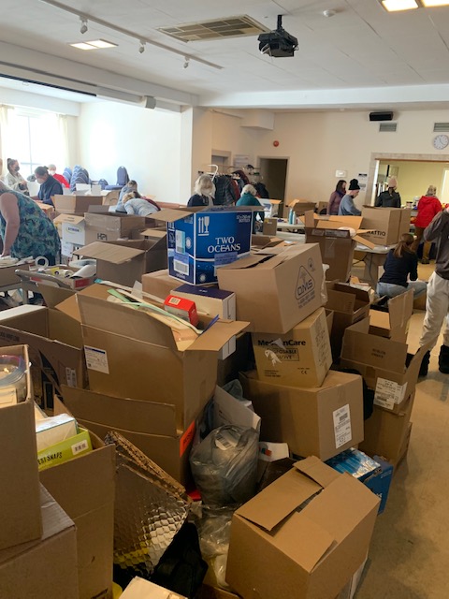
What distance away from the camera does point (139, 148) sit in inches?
420

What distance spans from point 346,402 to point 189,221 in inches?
40.1

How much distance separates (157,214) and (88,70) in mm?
5951

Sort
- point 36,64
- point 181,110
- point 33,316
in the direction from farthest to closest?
point 181,110, point 36,64, point 33,316

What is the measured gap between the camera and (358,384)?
76.0 inches

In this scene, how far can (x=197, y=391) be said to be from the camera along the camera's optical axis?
1.63 metres

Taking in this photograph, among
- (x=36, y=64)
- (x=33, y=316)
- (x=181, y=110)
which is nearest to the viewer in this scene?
(x=33, y=316)

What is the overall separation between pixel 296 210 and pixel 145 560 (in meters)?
7.03

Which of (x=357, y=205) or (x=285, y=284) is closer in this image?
(x=285, y=284)

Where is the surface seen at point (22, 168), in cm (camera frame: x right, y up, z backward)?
(-493, 319, -1118)

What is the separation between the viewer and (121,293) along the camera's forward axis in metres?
1.82

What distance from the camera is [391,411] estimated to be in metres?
2.32

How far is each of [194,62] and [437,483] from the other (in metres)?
5.67

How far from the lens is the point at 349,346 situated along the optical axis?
7.82 ft

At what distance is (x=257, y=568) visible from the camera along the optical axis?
1.34 m

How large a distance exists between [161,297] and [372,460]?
118cm

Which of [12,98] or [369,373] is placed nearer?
[369,373]

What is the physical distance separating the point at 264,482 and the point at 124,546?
0.54 metres

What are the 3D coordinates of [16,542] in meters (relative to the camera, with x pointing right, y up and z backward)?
(-0.35, -0.41, -0.76)

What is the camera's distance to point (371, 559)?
191 centimetres

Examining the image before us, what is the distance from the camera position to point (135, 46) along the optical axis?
5.50 metres

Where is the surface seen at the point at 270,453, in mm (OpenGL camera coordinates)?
(184, -611, -1814)

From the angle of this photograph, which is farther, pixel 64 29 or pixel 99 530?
pixel 64 29
